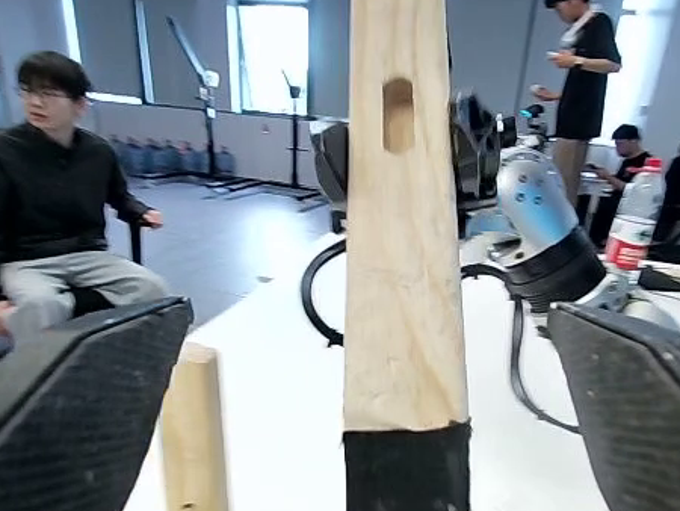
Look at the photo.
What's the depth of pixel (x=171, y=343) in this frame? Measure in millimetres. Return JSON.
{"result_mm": 95}
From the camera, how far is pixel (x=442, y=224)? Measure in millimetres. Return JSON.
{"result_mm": 130}
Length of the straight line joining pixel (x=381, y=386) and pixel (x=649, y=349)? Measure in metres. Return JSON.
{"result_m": 0.065}
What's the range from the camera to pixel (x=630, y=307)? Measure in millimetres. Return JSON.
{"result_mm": 332}
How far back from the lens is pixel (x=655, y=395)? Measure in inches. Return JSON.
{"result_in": 2.3}
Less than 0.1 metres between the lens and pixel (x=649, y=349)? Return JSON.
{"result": true}
